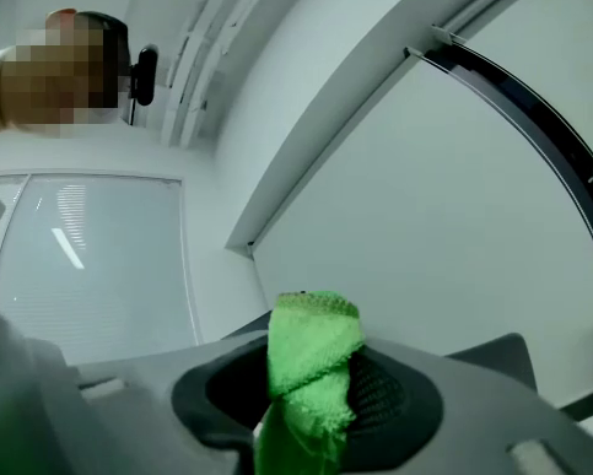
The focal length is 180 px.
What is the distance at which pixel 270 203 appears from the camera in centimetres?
96.9

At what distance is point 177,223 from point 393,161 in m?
1.26

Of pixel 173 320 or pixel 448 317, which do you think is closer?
pixel 448 317

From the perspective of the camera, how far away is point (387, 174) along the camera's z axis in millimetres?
520

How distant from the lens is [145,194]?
1081mm

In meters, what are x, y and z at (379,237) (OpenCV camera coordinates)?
(0.258, 0.000, 0.540)

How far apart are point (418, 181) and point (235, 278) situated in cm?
107.9

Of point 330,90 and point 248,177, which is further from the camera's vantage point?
point 248,177

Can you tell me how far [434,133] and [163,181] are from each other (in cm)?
159.4

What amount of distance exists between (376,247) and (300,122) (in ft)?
1.71

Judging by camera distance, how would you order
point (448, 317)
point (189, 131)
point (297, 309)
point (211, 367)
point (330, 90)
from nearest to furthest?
point (211, 367)
point (297, 309)
point (448, 317)
point (330, 90)
point (189, 131)

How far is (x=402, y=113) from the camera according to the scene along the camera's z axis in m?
0.47

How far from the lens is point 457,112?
0.34 m

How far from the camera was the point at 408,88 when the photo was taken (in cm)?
44.0

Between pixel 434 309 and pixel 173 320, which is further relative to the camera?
pixel 173 320

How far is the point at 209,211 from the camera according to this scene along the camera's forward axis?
1.29m

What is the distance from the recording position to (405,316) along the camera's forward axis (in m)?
0.46

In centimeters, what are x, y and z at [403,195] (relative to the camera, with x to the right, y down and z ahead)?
(30.8, -12.3, 48.1)

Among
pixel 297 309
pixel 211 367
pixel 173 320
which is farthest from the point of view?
pixel 173 320

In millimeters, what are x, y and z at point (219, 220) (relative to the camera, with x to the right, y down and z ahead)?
(-559, -124, 1293)

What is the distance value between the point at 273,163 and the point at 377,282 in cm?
61.7

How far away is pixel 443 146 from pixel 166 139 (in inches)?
73.88

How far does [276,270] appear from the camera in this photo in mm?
992
